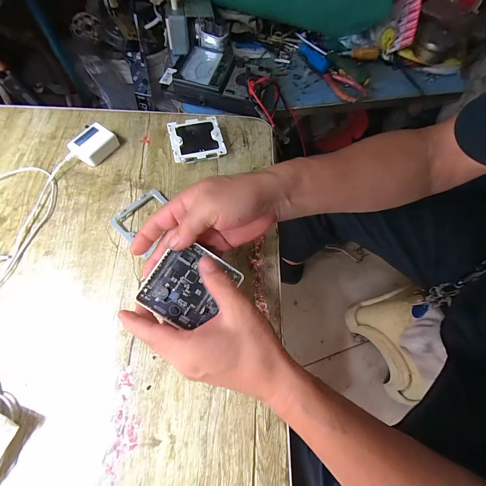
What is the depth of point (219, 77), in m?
0.46
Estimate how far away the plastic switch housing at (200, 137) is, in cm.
42.3
